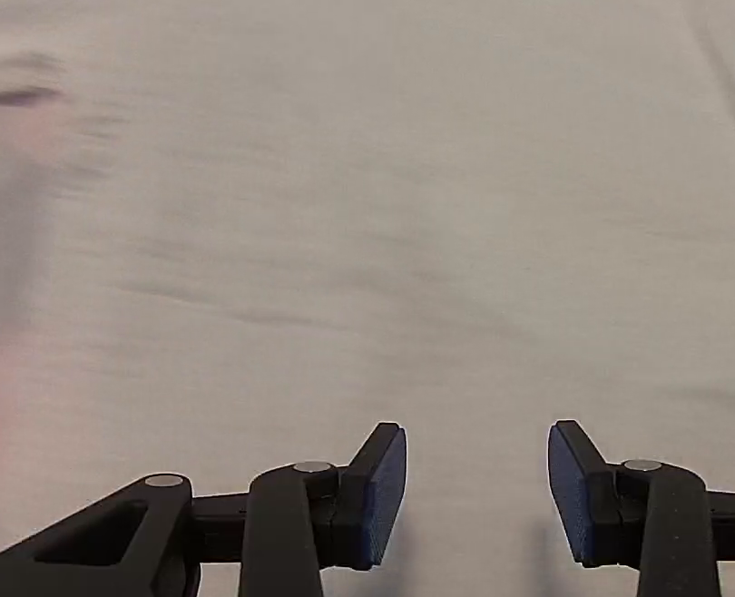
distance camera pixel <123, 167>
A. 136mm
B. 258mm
B

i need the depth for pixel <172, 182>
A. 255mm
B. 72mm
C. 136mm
A

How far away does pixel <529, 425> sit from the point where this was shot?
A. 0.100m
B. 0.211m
B

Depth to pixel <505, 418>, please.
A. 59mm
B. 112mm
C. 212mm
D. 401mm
C

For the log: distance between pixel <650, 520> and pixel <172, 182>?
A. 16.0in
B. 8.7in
B

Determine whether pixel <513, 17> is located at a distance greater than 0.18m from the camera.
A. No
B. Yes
B

